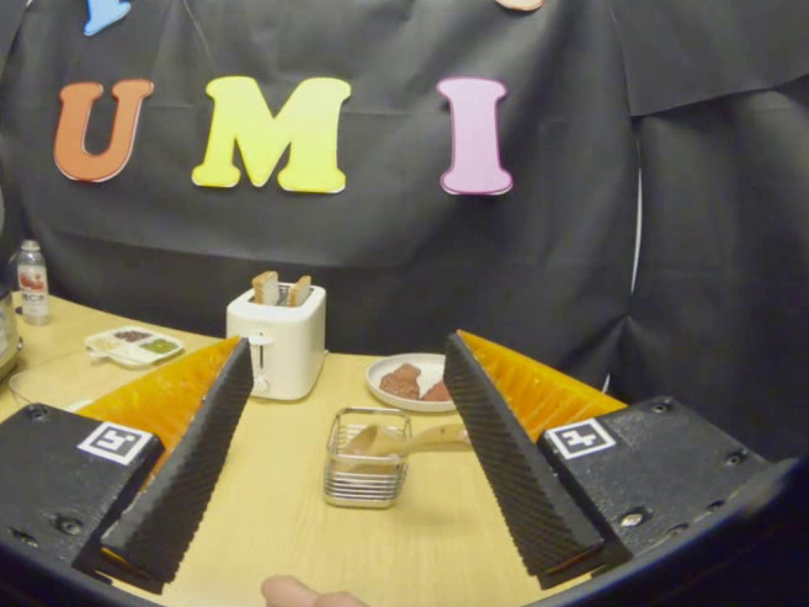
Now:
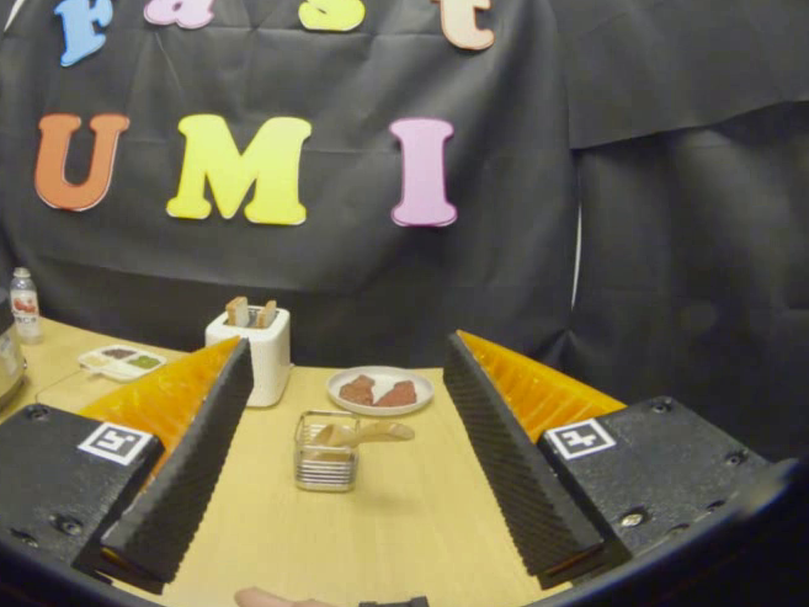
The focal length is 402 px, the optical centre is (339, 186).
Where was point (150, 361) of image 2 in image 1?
[166, 345]
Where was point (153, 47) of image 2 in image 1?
[180, 12]
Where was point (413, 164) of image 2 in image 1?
[463, 126]
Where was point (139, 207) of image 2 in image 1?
[163, 176]
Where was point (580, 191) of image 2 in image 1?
[640, 161]
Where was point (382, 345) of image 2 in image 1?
[430, 328]
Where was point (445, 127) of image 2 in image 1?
[497, 87]
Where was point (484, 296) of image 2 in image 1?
[542, 274]
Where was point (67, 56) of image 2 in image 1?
[90, 25]
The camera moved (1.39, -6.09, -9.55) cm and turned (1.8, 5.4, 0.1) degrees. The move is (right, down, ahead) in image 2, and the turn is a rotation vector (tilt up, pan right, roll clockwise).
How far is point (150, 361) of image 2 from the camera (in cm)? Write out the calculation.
Match in image 1: (166, 345)
Lens distortion: too large to triangulate
Estimated depth ≈ 70.6 cm
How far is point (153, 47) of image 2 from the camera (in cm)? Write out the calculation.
Match in image 1: (180, 12)
Lens distortion: too large to triangulate
Estimated depth ≈ 104.0 cm
